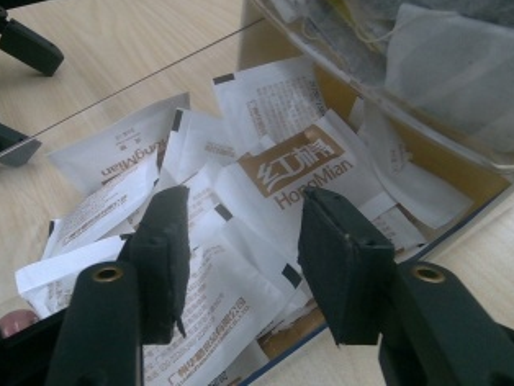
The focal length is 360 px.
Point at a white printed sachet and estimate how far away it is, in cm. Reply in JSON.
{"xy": [100, 156], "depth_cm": 16.4}
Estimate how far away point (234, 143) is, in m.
0.16
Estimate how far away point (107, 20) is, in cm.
31.8
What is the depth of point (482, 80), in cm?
8.0
